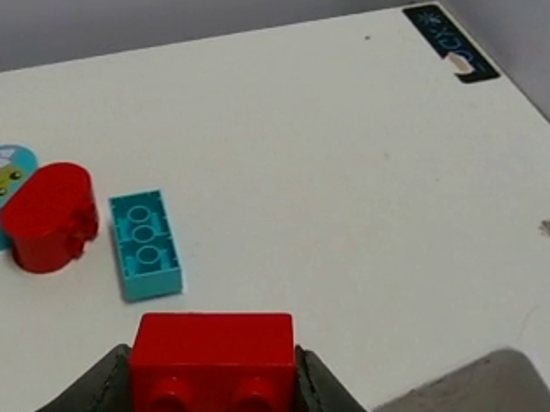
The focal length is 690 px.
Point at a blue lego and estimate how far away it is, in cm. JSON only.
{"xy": [149, 266], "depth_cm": 37.6}
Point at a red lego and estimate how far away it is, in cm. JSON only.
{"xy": [212, 374], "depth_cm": 12.9}
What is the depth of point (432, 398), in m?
0.23
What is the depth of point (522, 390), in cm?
21.1
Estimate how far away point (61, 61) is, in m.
0.57
